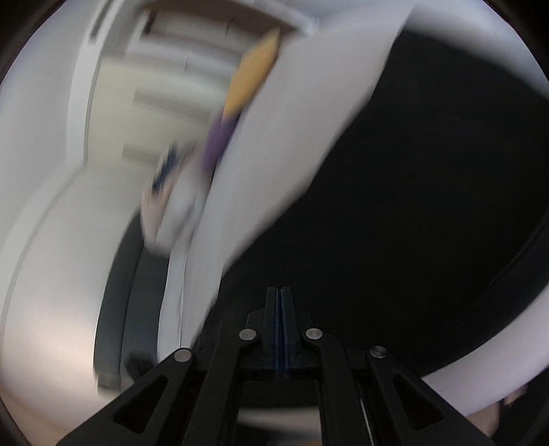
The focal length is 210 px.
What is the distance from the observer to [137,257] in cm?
165.6

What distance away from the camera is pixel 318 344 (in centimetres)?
7.3

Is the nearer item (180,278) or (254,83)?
(254,83)

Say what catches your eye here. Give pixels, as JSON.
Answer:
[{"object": "pants", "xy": [428, 171]}]

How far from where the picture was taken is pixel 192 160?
1.148m

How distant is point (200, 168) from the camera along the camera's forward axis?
3.739 feet

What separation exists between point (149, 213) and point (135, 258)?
0.680m

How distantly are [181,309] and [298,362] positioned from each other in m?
1.216

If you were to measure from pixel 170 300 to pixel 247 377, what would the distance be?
4.733ft

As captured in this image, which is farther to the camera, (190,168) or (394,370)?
(190,168)

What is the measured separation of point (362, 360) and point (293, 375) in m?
0.027

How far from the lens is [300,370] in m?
0.066

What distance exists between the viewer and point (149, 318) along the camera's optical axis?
4.422 feet

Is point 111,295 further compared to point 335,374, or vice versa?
point 111,295

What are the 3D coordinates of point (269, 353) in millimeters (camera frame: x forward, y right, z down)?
(73, -2, 44)

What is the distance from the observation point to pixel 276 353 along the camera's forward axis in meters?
0.074

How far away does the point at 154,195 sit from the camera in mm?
1165

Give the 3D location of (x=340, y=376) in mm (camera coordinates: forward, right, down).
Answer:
(55, 21, 45)
